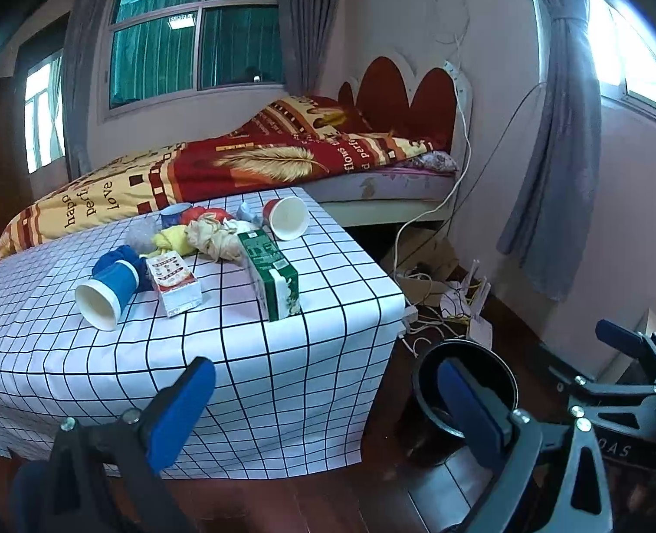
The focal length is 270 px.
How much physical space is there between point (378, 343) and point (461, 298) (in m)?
0.81

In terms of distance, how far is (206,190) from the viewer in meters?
0.67

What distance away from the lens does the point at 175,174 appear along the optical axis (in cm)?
64.0

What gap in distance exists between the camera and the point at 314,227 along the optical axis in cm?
49.0

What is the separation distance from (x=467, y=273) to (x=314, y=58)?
1998mm

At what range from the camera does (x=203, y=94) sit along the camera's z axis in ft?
5.35

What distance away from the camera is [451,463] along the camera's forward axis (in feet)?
1.53

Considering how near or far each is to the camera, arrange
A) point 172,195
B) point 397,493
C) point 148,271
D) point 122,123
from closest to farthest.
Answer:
point 148,271 < point 397,493 < point 172,195 < point 122,123

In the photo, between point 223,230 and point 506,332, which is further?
point 506,332

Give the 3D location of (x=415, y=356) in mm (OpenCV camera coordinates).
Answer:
(279, 281, 773)

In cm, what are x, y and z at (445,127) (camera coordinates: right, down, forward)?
(51.2, -61.7, 96.4)

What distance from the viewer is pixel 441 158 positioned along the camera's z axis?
0.93 meters

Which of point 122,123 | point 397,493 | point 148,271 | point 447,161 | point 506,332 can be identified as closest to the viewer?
point 148,271

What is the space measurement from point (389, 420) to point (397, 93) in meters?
1.52

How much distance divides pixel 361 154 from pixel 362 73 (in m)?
1.23

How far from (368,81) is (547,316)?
5.530 feet

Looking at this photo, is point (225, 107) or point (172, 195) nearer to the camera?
point (172, 195)

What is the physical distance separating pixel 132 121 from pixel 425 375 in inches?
98.05

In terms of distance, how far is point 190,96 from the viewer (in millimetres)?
1597

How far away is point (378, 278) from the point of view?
35.1cm

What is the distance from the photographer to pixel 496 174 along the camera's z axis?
0.85 metres

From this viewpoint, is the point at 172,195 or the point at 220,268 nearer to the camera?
the point at 220,268

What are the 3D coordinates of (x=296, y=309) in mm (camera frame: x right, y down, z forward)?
(-34, 47, 284)
